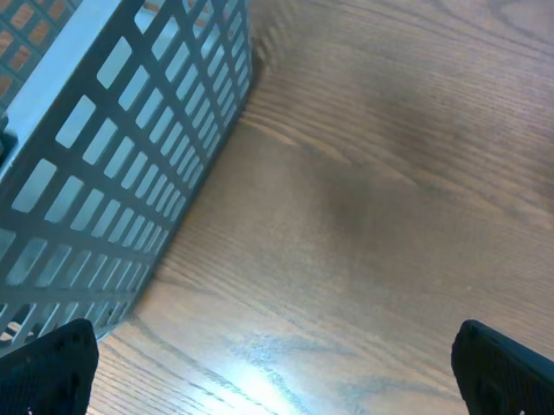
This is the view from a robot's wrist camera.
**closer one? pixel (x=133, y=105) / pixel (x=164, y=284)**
Pixel (x=133, y=105) is closer.

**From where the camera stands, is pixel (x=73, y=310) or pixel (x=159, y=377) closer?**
That's pixel (x=73, y=310).

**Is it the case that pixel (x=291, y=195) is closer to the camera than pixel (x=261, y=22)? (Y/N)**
Y

